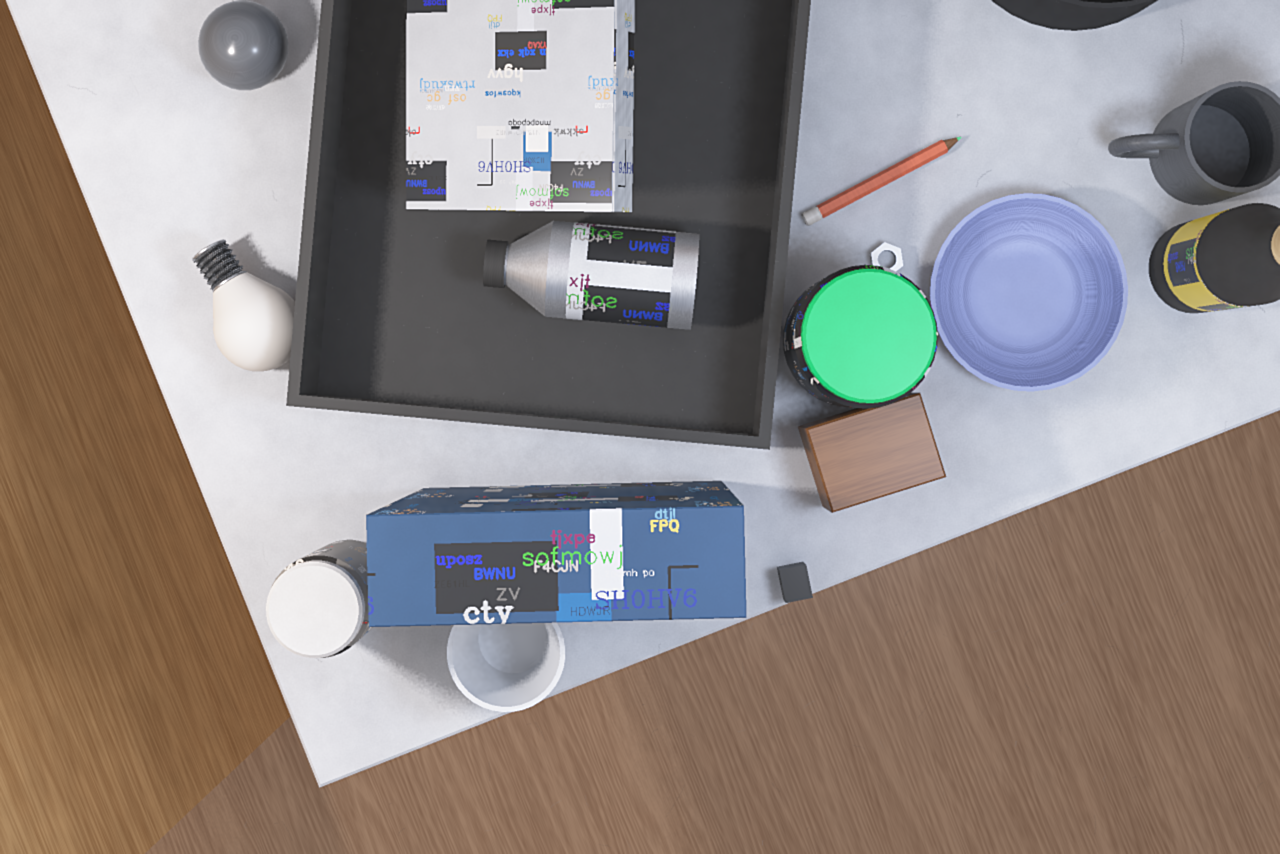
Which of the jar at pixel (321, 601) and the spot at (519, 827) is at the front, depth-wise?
jar at pixel (321, 601)

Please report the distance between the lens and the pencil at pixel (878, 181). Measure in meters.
1.34

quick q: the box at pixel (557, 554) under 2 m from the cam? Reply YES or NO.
YES

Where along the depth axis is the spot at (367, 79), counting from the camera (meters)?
1.35

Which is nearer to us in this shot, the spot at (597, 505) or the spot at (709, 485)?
spot at (597, 505)

